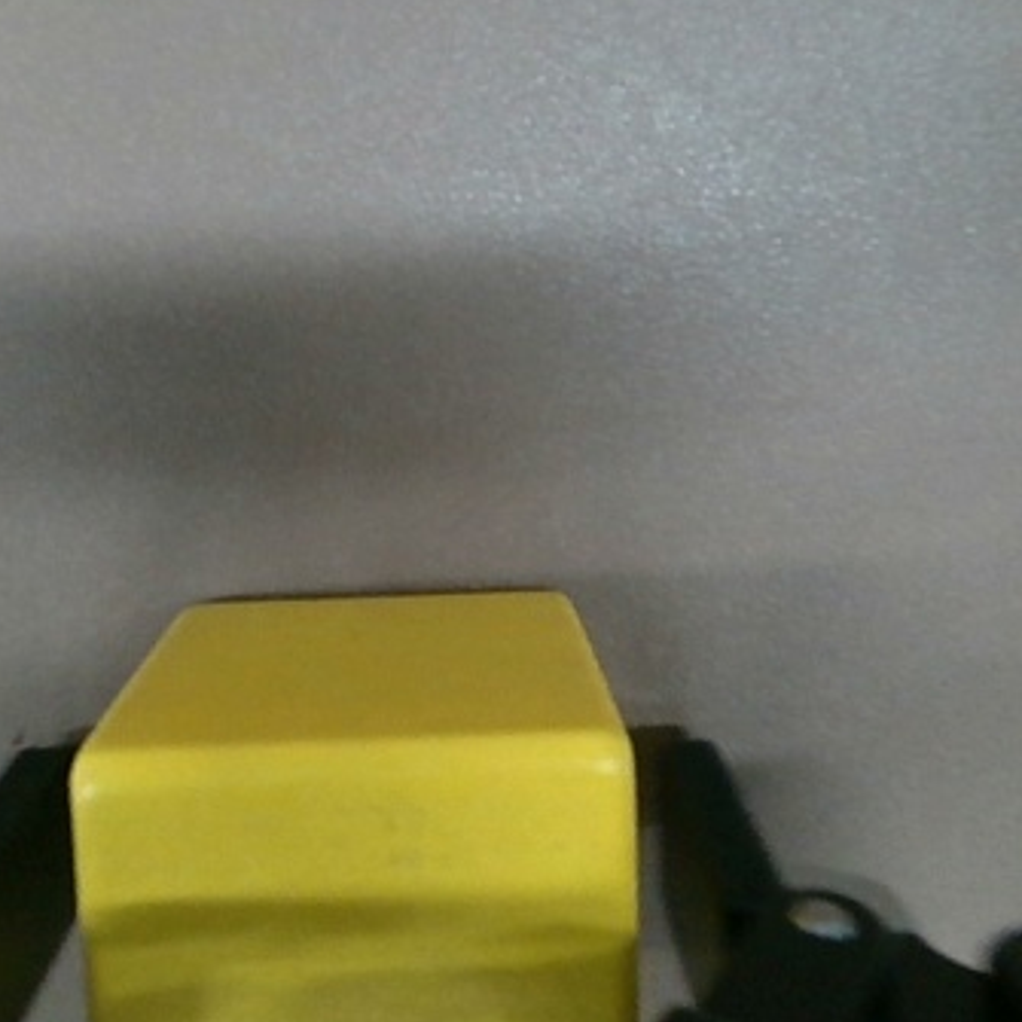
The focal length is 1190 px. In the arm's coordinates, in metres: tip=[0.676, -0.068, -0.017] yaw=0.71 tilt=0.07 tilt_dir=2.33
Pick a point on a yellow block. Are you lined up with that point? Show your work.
Yellow block: pixel (355, 794)
Where the gripper would land: (369, 782)
Gap right in the image ~ 0.002 m
Gap up in the image ~ 0.024 m
Image right, in the arm's axes = (cos(yaw), sin(yaw)) = (cos(0.71), sin(0.71)) = (0.758, 0.652)
Image up, in the arm's axes = (-sin(yaw), cos(yaw)) = (-0.652, 0.758)
Move = gap right * image right + gap up * image up = 0.002 * (0.758, 0.652) + 0.024 * (-0.652, 0.758) = (-0.014, 0.019) m
New position = tip + move = (0.676, -0.068) + (-0.014, 0.019) = (0.662, -0.049) m
Length of the move = sqrt((-0.014)**2 + 0.019**2) = 0.024 m
Lined up (within 0.02 m)? 0.024 >= 0.02, so no
